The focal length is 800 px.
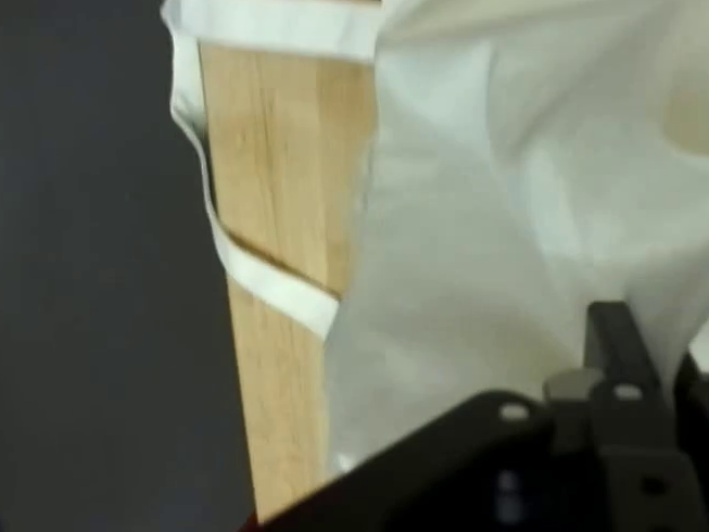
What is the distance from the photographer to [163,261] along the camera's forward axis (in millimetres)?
2202

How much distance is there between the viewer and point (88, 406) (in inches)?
108.70

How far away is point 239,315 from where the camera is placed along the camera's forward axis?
53.0 cm

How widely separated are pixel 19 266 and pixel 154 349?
1.625 feet

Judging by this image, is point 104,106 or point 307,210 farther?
point 104,106

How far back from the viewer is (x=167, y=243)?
2157 mm

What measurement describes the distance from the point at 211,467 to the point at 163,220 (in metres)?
0.862

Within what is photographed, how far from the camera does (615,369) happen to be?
0.431 feet

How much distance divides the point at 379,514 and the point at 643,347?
0.068 metres

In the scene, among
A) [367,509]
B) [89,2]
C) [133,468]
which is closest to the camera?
[367,509]

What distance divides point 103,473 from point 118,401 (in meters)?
0.433

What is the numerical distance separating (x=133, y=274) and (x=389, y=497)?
89.56 inches

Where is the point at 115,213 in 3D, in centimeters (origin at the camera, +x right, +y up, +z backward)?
(-60.6, 13.6, -220.5)

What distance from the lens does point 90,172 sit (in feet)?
7.156

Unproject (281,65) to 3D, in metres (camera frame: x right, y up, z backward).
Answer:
(-0.036, 0.102, -0.419)

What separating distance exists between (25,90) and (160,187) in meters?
0.426

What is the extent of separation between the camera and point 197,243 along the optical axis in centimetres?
209.9

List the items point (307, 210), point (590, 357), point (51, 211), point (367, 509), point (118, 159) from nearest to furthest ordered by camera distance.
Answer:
point (367, 509) < point (590, 357) < point (307, 210) < point (118, 159) < point (51, 211)

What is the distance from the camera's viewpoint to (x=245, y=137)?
0.456 metres

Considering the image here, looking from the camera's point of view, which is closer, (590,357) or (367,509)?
(367,509)

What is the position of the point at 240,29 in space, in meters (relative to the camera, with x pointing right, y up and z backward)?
(-0.056, 0.120, -0.422)

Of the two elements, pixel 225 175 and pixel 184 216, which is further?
pixel 184 216

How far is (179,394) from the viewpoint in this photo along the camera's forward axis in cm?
246.4
